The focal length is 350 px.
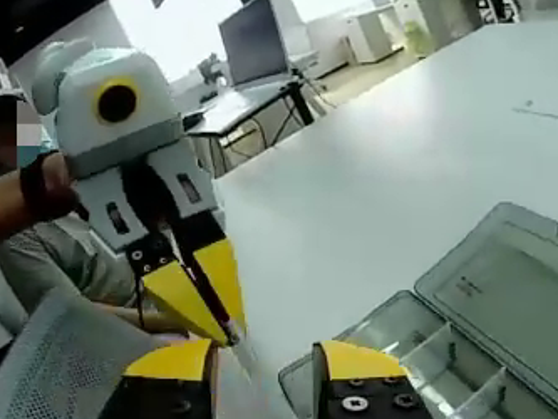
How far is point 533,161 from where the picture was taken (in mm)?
350

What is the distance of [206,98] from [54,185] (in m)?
2.463

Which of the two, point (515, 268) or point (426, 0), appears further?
point (426, 0)

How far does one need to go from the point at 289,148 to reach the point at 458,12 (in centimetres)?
389.7

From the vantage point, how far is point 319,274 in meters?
0.388

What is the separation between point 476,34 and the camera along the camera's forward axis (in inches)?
36.44

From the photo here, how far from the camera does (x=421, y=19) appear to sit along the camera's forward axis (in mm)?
3284

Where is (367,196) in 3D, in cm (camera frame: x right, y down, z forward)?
(12.2, -1.6, 47.3)

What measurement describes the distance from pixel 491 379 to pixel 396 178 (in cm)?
35.6

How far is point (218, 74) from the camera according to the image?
2.647 metres

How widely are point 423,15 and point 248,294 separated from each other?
12.895ft

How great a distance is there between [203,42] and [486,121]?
4.041 metres

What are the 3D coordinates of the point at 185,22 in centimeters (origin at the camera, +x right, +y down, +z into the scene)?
(-110.2, -224.1, 370.3)

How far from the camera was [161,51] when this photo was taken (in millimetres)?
3735

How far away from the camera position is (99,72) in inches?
6.25

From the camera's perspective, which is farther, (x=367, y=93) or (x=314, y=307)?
(x=367, y=93)

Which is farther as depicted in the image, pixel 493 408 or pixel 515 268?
pixel 515 268

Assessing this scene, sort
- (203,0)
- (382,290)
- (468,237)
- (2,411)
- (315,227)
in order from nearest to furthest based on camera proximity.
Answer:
(2,411), (468,237), (382,290), (315,227), (203,0)

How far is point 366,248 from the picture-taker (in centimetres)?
38.6

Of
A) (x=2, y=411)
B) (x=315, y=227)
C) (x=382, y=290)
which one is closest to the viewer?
(x=2, y=411)

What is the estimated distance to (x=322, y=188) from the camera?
21.86 inches

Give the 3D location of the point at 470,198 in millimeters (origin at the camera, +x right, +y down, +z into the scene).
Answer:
(220, -9, 365)
